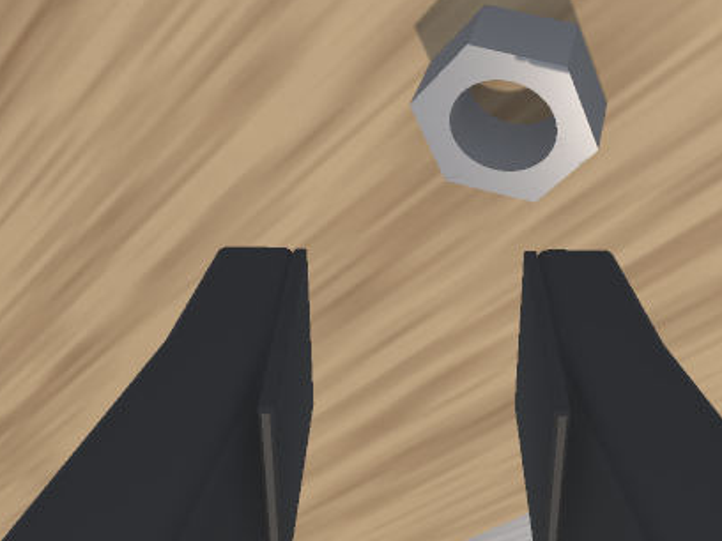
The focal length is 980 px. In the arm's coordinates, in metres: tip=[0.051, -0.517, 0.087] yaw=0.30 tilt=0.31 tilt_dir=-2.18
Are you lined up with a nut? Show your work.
Nut: at (498, 142)
Spot straight below the gripper: (506, 72)
Offset right in the image ≈ 0.000 m
Offset up in the image ≈ -0.009 m
Image right, in the arm's axes = (cos(yaw), sin(yaw)) = (cos(0.30), sin(0.30)) = (0.955, 0.296)
Image up, in the arm's axes = (-sin(yaw), cos(yaw)) = (-0.296, 0.955)
Move = offset right · image right + offset up · image up = 0.000 · (0.955, 0.296) + (-0.009) · (-0.296, 0.955) = (0.003, -0.009) m
Goal = tip + move = (0.051, -0.517) + (0.003, -0.009) = (0.054, -0.526) m
Length of the move = √(0.003² + (-0.009)²) = 0.009 m
Lined up (within 0.02 m)? 0.009 < 0.02, so yes
